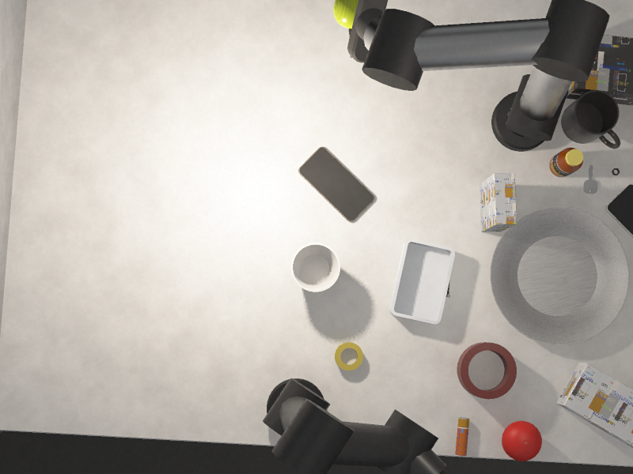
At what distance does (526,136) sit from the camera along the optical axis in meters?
2.17

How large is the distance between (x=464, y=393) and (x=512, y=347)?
126mm

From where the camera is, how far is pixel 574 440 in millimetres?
2245

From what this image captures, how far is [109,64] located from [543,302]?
948mm

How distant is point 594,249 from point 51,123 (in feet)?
3.49

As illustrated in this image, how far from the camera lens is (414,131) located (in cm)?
228.4

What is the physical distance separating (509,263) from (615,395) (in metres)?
0.31

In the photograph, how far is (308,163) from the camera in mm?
2266

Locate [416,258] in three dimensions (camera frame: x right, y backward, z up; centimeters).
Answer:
(19.1, -226.2, -4.1)

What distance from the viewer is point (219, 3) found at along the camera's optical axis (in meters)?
2.29

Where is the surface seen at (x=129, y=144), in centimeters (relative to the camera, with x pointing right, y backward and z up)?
(-35.7, -227.0, 17.6)

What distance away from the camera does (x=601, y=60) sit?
86.83 inches

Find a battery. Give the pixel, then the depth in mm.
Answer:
(462, 436), 2220 mm

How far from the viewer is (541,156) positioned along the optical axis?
2.29 m

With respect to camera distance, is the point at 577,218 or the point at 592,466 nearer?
the point at 577,218

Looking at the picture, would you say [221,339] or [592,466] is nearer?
[221,339]

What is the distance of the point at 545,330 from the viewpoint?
2.25 metres
